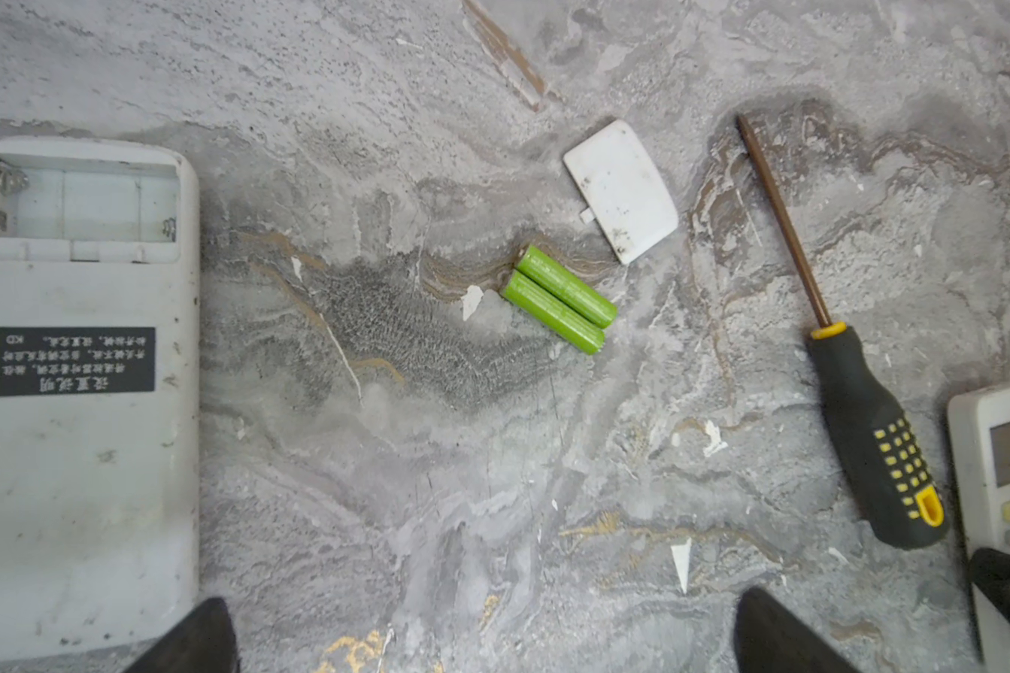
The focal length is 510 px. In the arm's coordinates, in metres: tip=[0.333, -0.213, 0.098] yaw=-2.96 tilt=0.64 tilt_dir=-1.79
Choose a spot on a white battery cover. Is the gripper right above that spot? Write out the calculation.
White battery cover: at (623, 199)
Where the gripper would land: (406, 518)
Gap right in the picture: about 0.085 m
Gap up in the picture: about 0.113 m
Picture right, in the arm's axes = (cos(yaw), sin(yaw)) = (cos(-2.96), sin(-2.96)) = (-0.984, -0.181)
Picture up, in the arm's axes = (-sin(yaw), cos(yaw)) = (0.181, -0.984)
Move = gap right * picture right + gap up * picture up = 0.085 * (-0.984, -0.181) + 0.113 * (0.181, -0.984) = (-0.063, -0.127) m
New position = tip + move = (0.333, -0.213) + (-0.063, -0.127) = (0.270, -0.340) m
Length of the move = sqrt((-0.063)^2 + (-0.127)^2) = 0.142 m
Lined up (within 0.02 m)? 0.142 >= 0.02, so no
